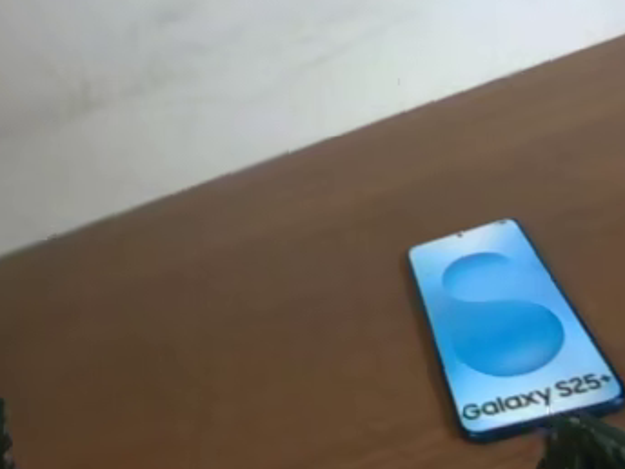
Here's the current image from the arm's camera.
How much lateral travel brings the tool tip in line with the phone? right by 116 mm
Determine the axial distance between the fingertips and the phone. approx. 155 mm
